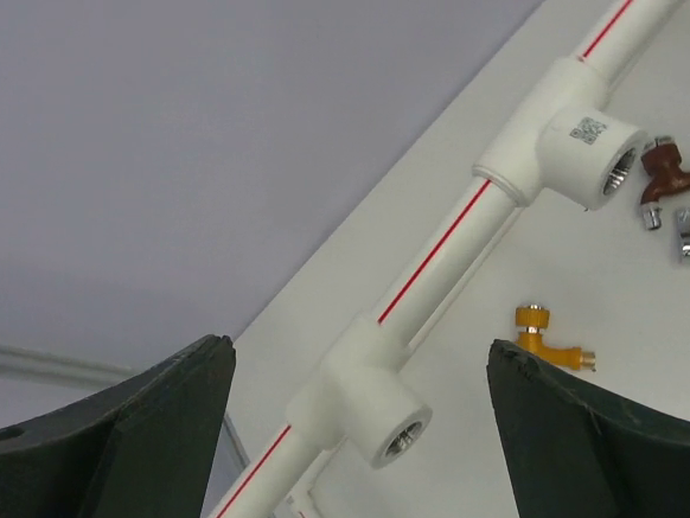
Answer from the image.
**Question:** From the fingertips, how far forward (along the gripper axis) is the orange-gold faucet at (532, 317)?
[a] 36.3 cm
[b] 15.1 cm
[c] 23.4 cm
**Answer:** [c]

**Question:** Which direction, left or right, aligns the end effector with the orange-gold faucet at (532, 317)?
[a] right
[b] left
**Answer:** [a]

